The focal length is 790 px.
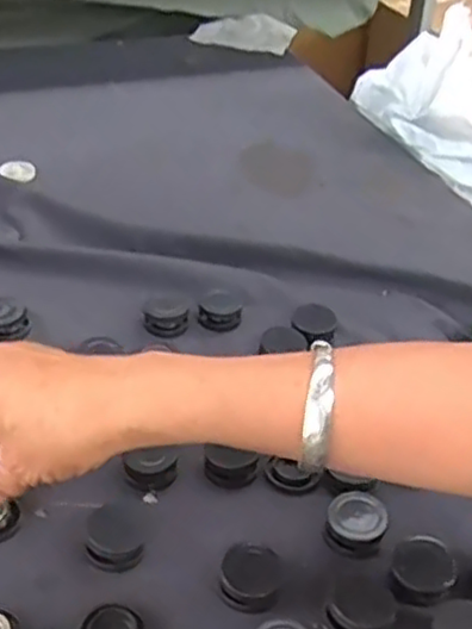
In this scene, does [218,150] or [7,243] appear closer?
[7,243]

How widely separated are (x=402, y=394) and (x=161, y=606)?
0.173 meters

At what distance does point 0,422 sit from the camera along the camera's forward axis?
0.363 m

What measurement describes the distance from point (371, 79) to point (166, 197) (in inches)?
13.41

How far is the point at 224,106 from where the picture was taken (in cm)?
93.2

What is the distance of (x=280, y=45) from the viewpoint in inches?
44.11

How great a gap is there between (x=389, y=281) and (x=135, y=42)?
59.9 cm

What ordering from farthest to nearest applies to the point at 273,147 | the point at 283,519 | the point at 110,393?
the point at 273,147
the point at 283,519
the point at 110,393

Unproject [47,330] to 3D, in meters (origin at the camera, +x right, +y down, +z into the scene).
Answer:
(-0.141, 0.012, 0.587)

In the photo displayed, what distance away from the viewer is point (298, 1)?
1.173m

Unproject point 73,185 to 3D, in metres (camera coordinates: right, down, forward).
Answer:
(-0.157, -0.124, 0.772)

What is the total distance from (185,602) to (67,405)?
0.434 feet

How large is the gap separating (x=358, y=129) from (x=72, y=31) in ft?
1.444

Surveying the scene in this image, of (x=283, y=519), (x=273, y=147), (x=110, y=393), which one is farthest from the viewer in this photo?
(x=273, y=147)

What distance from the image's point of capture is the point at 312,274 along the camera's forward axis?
65.2cm

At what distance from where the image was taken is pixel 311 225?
2.400 feet

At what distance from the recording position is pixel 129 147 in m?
0.826

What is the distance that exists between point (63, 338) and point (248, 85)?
0.519m

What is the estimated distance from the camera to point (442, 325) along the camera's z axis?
604 millimetres

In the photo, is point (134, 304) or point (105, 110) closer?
point (134, 304)

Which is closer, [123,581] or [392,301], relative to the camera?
[123,581]

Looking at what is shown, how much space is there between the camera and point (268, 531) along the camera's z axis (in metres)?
0.445

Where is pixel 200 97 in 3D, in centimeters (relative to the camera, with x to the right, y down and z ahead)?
(-4.2, -25.2, 94.8)
